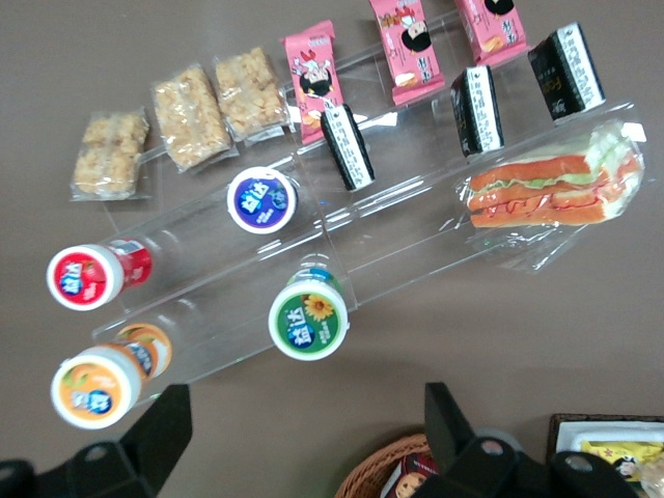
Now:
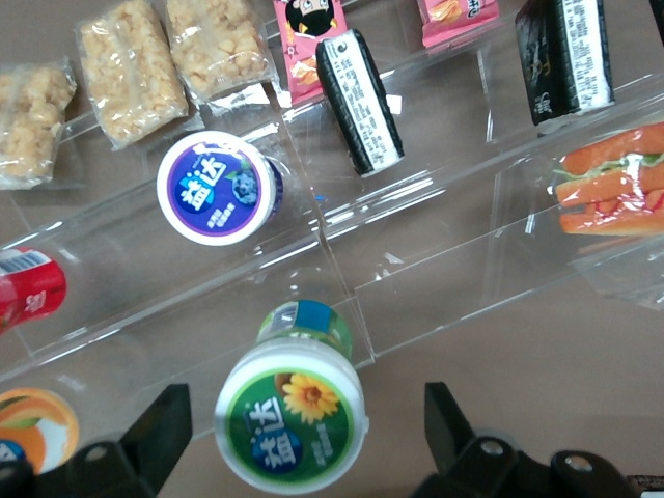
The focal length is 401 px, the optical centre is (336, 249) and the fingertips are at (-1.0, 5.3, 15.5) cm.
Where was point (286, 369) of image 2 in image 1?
[306, 292]
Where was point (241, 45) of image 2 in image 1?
[268, 102]
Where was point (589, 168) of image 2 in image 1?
[481, 187]
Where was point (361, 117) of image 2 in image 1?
[348, 156]
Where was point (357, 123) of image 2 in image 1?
[345, 160]
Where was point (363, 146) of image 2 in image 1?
[349, 174]
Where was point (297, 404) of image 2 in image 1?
[311, 310]
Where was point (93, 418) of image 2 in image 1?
[180, 344]
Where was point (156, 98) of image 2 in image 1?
[210, 137]
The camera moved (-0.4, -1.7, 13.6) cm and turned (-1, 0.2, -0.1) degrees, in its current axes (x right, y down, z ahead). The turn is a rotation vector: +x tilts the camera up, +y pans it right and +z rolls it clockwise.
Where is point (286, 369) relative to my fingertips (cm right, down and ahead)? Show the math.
In image 1: (306, 292)
Lens distortion: small
Corrected for the turn = (306, 292) rotated by (1, -0.2, 0.1) degrees = (305, 285)
Parallax in y = 285 - 369 = -84 px
Pixels from centre = 285 - 249 = 36 px
Depth = (focal length × move down - pixels from centre × move ahead) / parallax = (401 × (-1.7) - 36 × 13.6) / (-84) = (-681.7 - 489.6) / (-84) = -1171.3 / (-84) = 13.9 cm
Right of the camera = (x - centre x) × depth / focal length = (286 - 336) × 13.9 / 401 = -1.7 cm
Down from the camera = (y - centre y) × depth / focal length = (369 - 249) × 13.9 / 401 = 4.2 cm
Offset = (right, down, depth) - fingertips = (-1.7, 4.2, 13.9) - (-1.0, 5.3, 15.5) = (-0.7, -1.1, -1.6) cm
Would the fingertips close on that exact spot? maybe
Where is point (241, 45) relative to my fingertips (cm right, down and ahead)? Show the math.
In image 1: (268, 102)
Lens distortion: small
Corrected for the turn = (268, 102) rotated by (1, -0.2, 0.1) degrees = (266, 94)
Parallax in y = 94 - 45 = 49 px
Pixels from centre = 94 - 249 = -155 px
Depth = (focal length × move down - pixels from centre × move ahead) / parallax = (401 × (-1.7) - (-155) × 13.6) / 49 = (-681.7 - (-2108)) / 49 = 1426.3 / 49 = 29.1 cm
Right of the camera ≈ -7.0 cm
Down from the camera ≈ -15.0 cm
Offset = (right, down, depth) - fingertips = (-7.0, -15.0, 29.1) - (-1.0, 5.3, 15.5) = (-6.0, -20.3, 13.6) cm
Would the fingertips close on that exact spot? no
